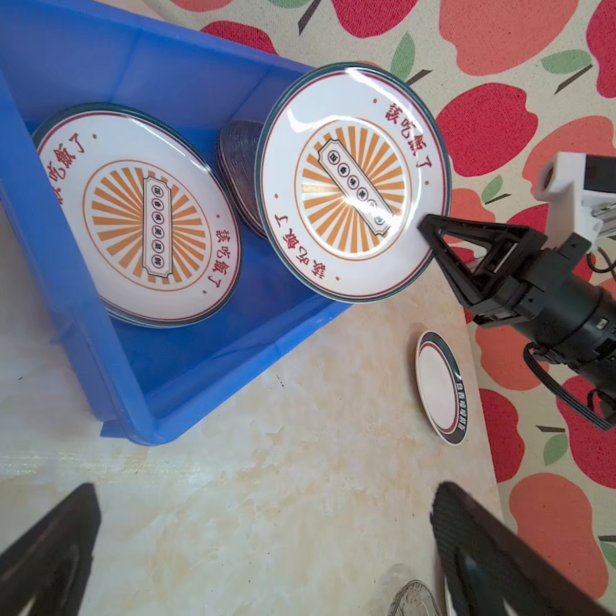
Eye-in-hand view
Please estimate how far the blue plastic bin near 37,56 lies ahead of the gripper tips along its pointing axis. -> Around 0.198 metres.
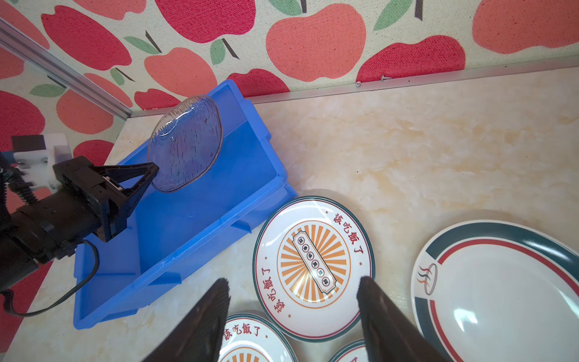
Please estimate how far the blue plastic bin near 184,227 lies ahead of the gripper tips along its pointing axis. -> Around 0.249 metres.
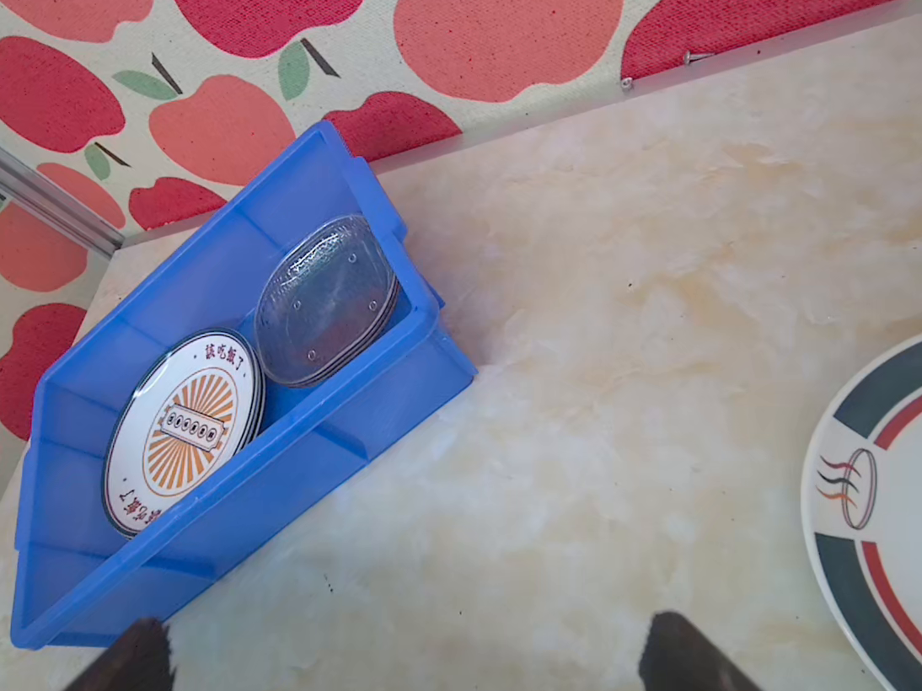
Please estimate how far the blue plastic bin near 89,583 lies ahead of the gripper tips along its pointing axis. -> Around 0.196 metres.
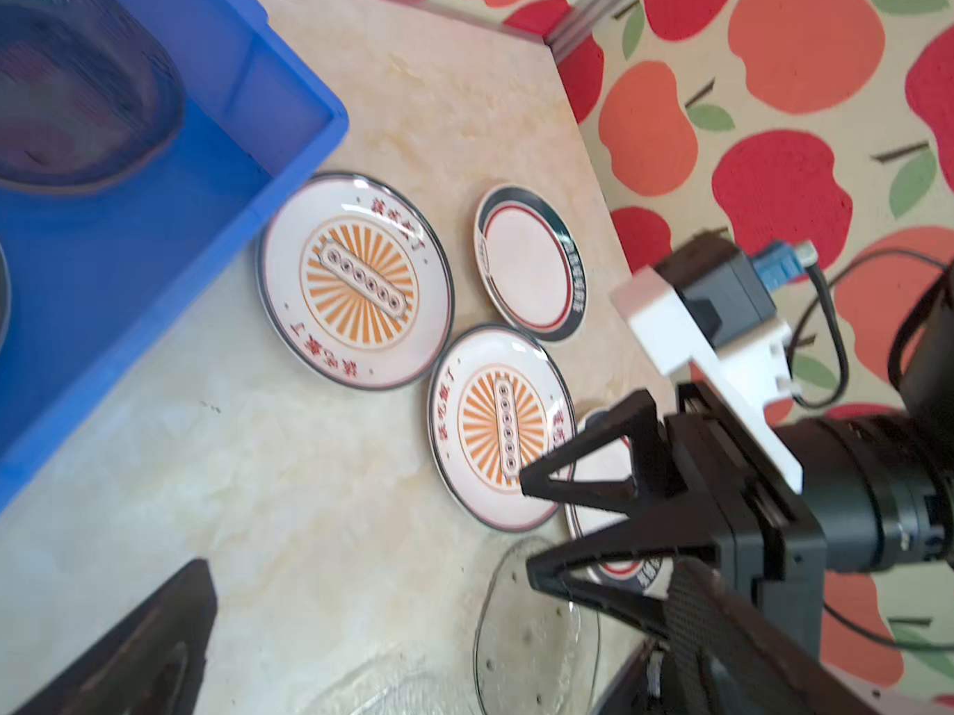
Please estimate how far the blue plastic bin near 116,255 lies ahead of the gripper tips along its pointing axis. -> Around 0.218 metres.
